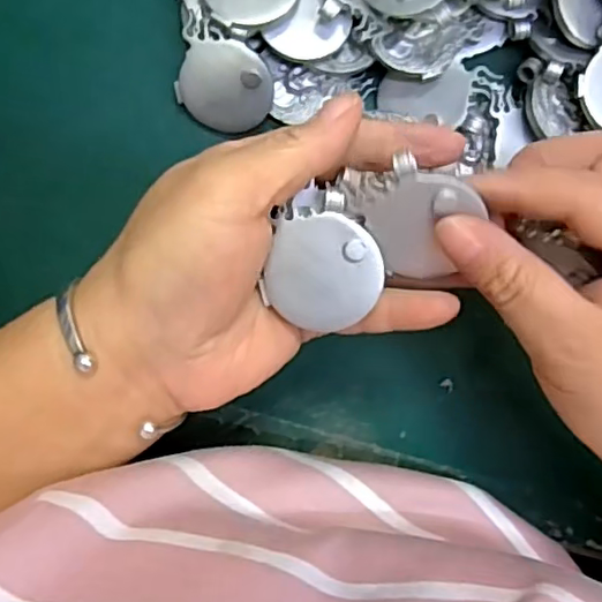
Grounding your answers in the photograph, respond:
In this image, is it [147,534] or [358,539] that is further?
[358,539]

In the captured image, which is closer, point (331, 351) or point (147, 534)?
point (147, 534)

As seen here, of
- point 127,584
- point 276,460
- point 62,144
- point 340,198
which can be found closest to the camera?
point 127,584

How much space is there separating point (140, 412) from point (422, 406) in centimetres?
13.9

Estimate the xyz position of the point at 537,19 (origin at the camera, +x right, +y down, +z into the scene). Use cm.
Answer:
(10.0, -11.9, 27.6)

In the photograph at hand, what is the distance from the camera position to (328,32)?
10.59 inches

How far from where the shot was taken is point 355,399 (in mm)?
306

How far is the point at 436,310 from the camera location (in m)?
0.229

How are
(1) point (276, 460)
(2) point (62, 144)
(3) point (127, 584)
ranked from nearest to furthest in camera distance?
(3) point (127, 584)
(1) point (276, 460)
(2) point (62, 144)

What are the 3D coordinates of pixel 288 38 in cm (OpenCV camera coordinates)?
(-0.5, -10.6, 26.9)

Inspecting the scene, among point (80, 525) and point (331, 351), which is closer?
point (80, 525)

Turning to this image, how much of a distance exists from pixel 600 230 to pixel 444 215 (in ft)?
0.154

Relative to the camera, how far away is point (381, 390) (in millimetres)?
306

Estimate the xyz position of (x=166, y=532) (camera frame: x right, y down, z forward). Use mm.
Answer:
(-40, 69, 210)

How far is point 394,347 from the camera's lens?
0.304 meters

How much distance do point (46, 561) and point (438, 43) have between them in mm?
232

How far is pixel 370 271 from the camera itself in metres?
0.223

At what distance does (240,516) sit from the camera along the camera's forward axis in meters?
0.231

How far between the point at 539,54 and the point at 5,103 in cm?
22.8

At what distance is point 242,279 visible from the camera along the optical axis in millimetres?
202

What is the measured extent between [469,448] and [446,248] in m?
0.127

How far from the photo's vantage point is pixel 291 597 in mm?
203

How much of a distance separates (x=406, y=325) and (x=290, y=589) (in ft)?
0.295
